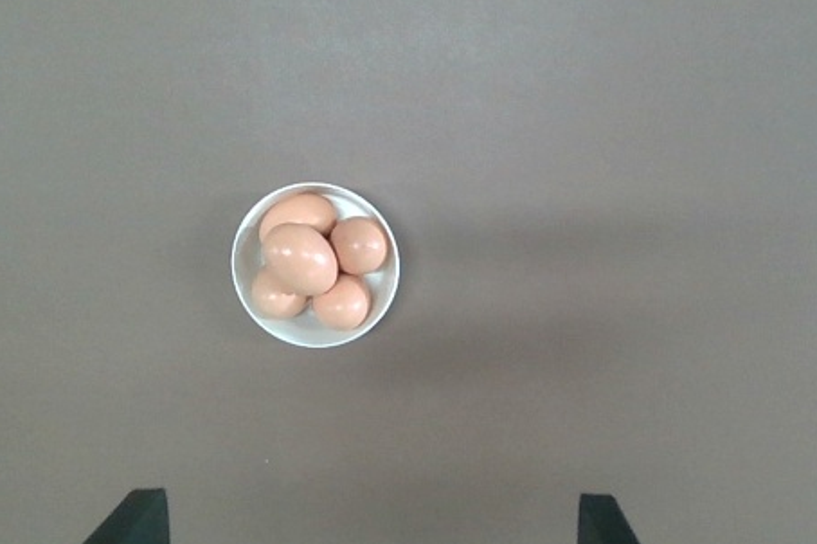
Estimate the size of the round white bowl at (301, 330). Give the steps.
Real size ≈ 12.1 cm
Edge pixels: (231, 264), (398, 264)
Size in the image = 398 − 231 = 167 px
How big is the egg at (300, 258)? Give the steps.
Real size ≈ 5.6 cm
Edge pixels: (272, 230), (329, 287)
Size in the image = √((329 − 272)² + (287 − 230)²) = 81 px
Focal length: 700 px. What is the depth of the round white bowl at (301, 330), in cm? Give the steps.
Depth = focal length × real size ÷ size in the image = 700 × 12.1 ÷ 167 = 50.7 cm
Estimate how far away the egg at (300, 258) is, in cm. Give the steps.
Depth = focal length × real size ÷ size in the image = 700 × 5.6 ÷ 81 = 48.4 cm
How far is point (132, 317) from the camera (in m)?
0.548
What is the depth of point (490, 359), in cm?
54.9
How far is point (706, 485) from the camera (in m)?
0.565
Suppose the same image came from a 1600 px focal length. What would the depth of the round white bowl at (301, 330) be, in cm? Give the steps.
Depth = focal length × real size ÷ size in the image = 1600 × 12.1 ÷ 167 = 115.9 cm
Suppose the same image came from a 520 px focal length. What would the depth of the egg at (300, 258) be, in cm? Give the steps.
Depth = focal length × real size ÷ size in the image = 520 × 5.6 ÷ 81 = 36.0 cm
